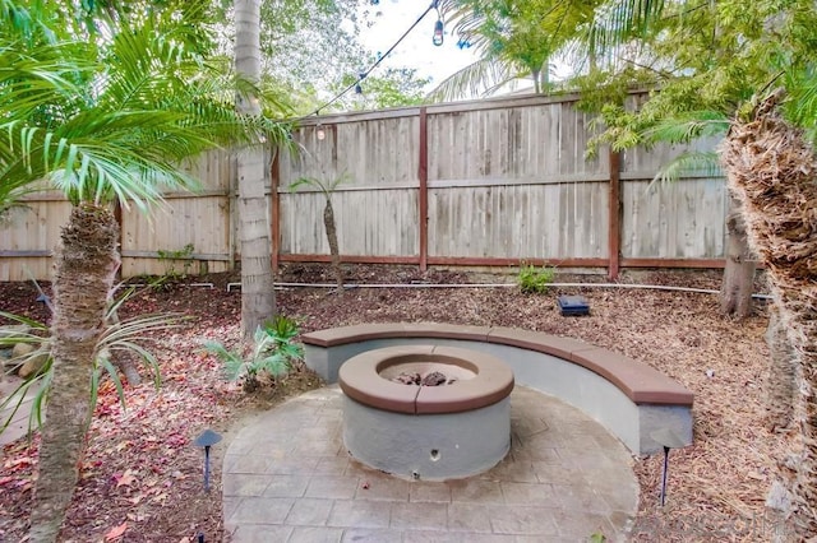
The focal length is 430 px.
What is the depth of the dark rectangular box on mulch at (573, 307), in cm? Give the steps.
Endpoints: (557, 305), (589, 305)
Actual size: about 30.4 cm
Size in pixels = 589 - 557 = 32 px
Depth = focal length * actual size / size in pixels = 430 * 30.4 / 32 = 408.5 cm
